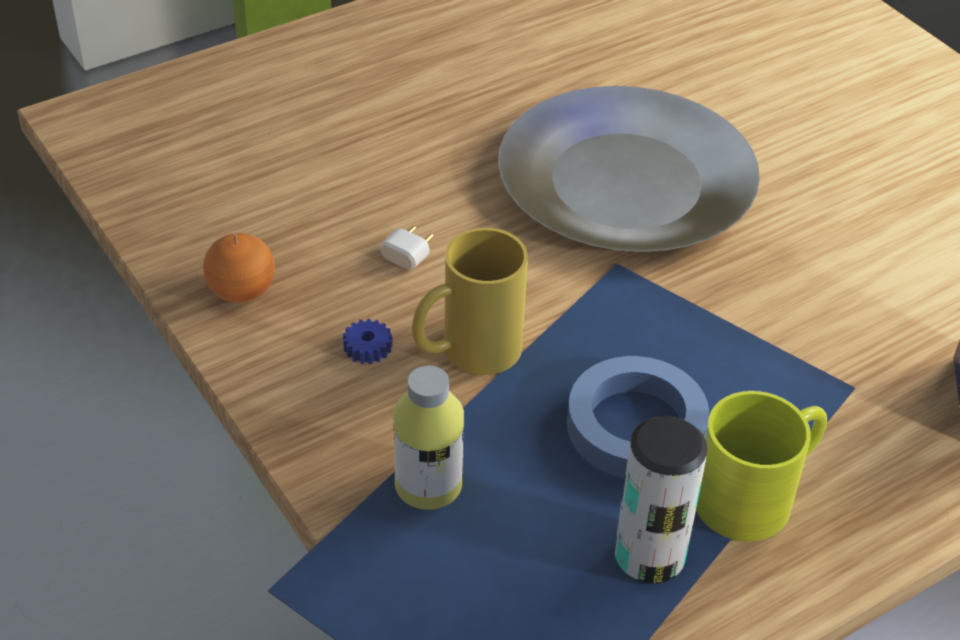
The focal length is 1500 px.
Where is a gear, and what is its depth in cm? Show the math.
Location: (367, 341)
Edge pixels: (343, 342), (391, 342)
Size in the image = 391 - 343 = 48 px
Actual size ≈ 4.0 cm
Depth = focal length * actual size / size in the image = 1500 * 4.0 / 48 = 125.0 cm
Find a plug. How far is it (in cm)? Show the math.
Location: (405, 248)
Edge pixels: (387, 237), (427, 255)
Size in the image = sqrt((427 - 387)^2 + (255 - 237)^2) = 44 px
Actual size ≈ 3.9 cm
Depth = focal length * actual size / size in the image = 1500 * 3.9 / 44 = 133.0 cm
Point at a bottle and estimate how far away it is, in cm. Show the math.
Location: (428, 441)
Edge pixels: (394, 438), (462, 438)
Size in the image = 462 - 394 = 68 px
Actual size ≈ 5.0 cm
Depth = focal length * actual size / size in the image = 1500 * 5.0 / 68 = 110.3 cm
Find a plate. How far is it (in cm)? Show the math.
Location: (629, 168)
Edge pixels: (499, 155), (759, 181)
Size in the image = sqrt((759 - 499)^2 + (181 - 155)^2) = 261 px
Actual size ≈ 24.6 cm
Depth = focal length * actual size / size in the image = 1500 * 24.6 / 261 = 141.4 cm
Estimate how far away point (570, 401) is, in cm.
120.7
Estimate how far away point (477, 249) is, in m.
1.243
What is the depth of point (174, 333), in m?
1.286
